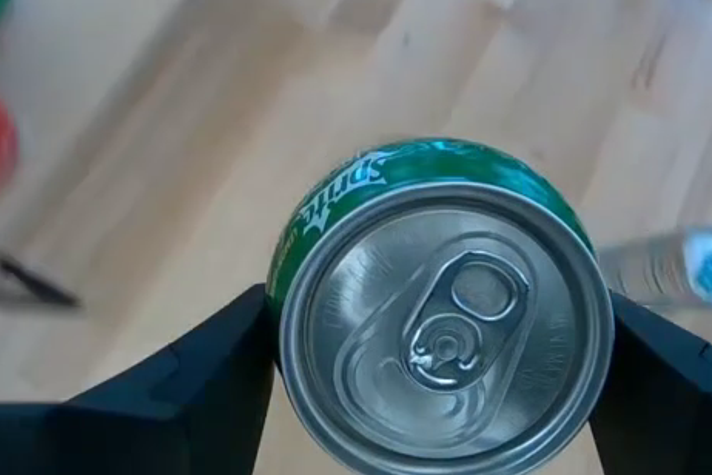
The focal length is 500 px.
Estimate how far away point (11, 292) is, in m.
0.376
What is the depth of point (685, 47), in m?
0.511
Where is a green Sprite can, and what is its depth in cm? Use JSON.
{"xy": [439, 296], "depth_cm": 8.2}
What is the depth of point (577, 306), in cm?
8.2
